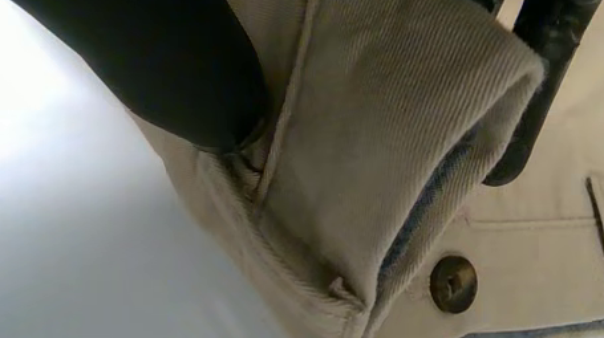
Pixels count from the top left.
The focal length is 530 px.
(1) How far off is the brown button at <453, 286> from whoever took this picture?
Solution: 174 millimeters.
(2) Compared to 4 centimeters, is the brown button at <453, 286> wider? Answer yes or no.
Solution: No.
